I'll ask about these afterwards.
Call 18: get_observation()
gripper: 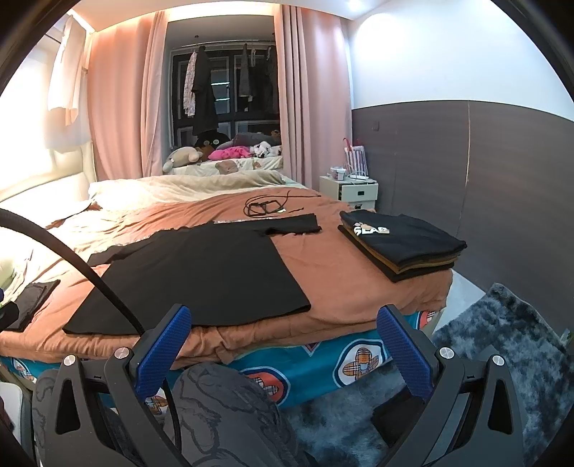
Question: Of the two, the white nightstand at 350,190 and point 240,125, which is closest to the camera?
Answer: white nightstand at 350,190

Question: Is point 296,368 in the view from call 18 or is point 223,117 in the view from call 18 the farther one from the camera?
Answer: point 223,117 in the view from call 18

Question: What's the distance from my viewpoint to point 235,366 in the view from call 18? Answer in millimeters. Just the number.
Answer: 381

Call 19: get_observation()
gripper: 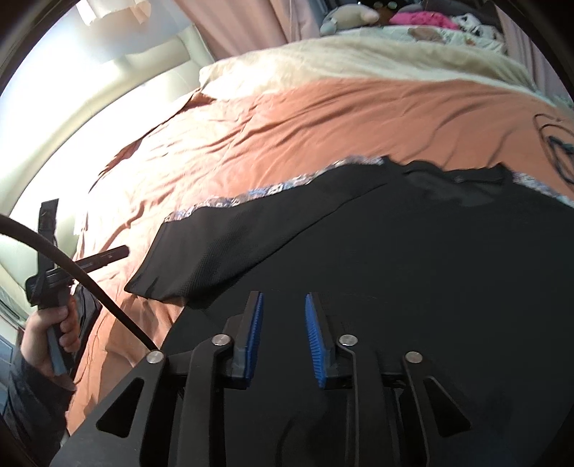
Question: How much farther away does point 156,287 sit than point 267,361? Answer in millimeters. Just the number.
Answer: 145

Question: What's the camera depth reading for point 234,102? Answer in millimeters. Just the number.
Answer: 811

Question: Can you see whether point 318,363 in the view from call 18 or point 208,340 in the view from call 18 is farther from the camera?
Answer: point 318,363 in the view from call 18

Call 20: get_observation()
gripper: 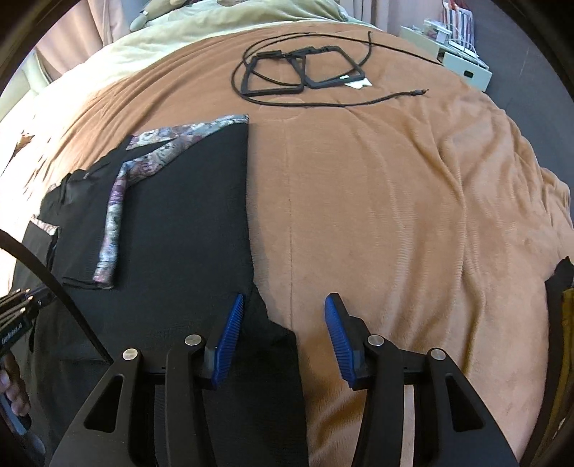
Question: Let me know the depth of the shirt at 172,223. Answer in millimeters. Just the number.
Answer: 144

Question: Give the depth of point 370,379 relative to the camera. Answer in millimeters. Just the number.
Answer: 60

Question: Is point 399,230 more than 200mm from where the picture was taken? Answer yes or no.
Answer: No.

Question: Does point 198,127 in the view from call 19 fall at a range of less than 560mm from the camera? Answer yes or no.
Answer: No.

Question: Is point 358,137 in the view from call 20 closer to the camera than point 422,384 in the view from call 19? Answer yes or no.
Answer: No.

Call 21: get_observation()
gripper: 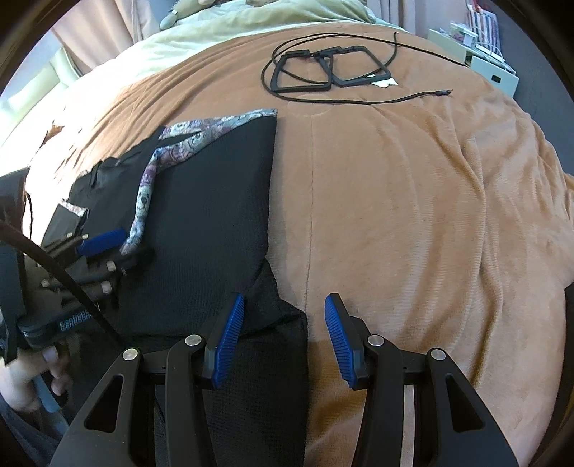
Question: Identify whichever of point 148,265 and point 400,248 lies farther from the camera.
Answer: point 148,265

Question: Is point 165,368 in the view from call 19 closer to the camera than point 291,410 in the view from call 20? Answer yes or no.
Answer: Yes.

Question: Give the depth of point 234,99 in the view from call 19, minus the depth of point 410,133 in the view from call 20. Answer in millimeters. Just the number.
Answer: 669

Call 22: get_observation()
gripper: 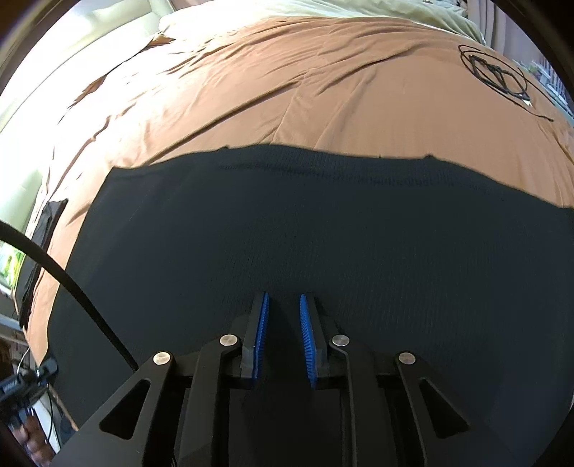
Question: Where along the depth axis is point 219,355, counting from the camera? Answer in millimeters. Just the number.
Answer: 71

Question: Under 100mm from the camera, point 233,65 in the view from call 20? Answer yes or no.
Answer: No.

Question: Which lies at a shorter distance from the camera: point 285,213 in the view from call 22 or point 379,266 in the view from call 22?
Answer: point 379,266 in the view from call 22

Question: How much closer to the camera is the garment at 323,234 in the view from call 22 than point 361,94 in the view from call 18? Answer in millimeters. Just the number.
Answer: 1684

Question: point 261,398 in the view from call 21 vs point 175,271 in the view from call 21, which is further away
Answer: point 175,271 in the view from call 21

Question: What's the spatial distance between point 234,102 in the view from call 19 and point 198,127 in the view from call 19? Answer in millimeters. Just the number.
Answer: 190

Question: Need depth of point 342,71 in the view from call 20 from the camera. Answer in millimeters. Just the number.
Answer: 198

